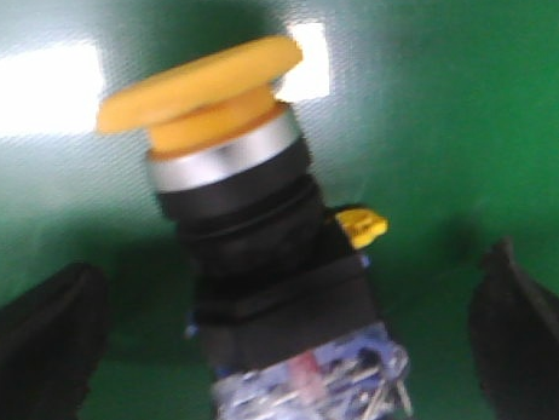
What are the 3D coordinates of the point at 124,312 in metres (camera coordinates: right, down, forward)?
(-0.035, 0.023, 0.136)

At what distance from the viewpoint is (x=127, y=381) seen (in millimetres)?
140

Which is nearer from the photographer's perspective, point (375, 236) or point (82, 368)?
point (82, 368)

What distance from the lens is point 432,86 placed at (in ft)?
0.428

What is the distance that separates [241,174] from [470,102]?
0.202 ft

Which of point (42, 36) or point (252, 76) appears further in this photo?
point (42, 36)

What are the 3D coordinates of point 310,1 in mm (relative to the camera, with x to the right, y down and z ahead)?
(7, -44, 123)

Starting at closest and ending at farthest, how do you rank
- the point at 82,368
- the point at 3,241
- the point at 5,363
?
the point at 5,363 < the point at 82,368 < the point at 3,241

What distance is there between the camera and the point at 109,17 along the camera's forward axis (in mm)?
119

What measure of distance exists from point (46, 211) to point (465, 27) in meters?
0.099

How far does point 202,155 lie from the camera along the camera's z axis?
100 mm

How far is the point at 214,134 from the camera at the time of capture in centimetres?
10.2

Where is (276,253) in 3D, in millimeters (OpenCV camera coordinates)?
(0, 7, 101)

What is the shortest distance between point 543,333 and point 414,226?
5.4 cm

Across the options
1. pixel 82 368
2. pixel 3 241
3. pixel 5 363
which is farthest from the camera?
pixel 3 241

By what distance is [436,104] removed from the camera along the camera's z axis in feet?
0.432

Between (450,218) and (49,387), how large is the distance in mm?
90

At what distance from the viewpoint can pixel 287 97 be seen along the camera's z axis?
0.127m

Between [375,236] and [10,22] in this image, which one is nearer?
[10,22]

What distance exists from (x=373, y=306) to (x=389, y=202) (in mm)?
39

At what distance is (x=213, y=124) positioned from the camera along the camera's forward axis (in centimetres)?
10.1

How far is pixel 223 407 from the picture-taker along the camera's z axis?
0.108 m

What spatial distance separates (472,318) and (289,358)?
0.036 metres
